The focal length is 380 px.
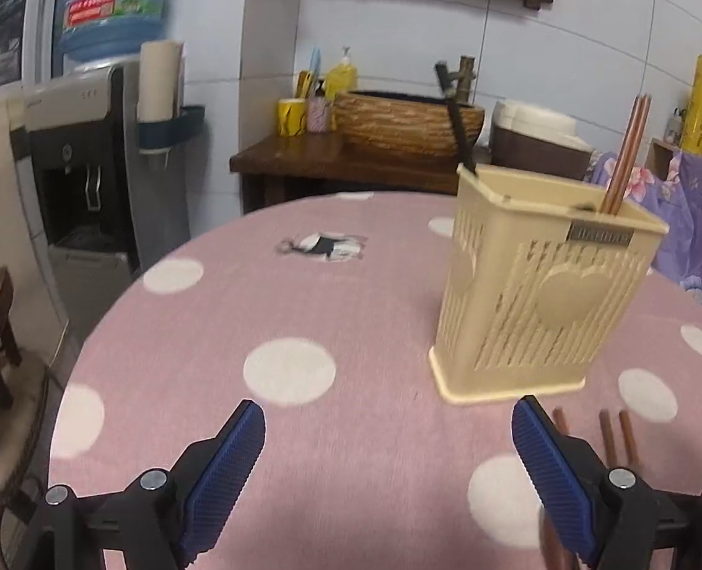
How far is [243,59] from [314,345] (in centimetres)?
78.2

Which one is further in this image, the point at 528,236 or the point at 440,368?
the point at 440,368

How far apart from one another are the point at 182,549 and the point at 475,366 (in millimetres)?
223

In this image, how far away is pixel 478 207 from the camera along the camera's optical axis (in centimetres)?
20.1

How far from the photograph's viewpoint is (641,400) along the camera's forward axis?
256 millimetres

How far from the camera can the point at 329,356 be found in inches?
11.87

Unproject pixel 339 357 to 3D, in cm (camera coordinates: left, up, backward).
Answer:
(1.0, -5.8, -30.1)

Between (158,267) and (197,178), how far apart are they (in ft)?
2.044

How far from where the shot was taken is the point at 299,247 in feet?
1.488

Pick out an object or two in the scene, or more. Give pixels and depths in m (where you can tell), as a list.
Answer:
- pink dotted round table (289, 369): 0.287 m
- black utensil (456, 115): 0.216 m
- cream plastic utensil holder (536, 288): 0.207 m
- loose chopsticks (608, 439): 0.222 m
- water dispenser (90, 164)

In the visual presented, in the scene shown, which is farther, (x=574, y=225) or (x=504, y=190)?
(x=504, y=190)

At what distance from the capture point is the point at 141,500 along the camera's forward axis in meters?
0.062

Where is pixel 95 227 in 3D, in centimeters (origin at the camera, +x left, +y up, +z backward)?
(60.9, 14.1, -74.7)

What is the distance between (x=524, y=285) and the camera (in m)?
0.204

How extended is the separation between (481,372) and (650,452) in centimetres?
16.5

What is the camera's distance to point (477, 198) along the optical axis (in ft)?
0.656

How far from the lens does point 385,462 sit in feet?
0.722

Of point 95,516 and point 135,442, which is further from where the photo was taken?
point 135,442
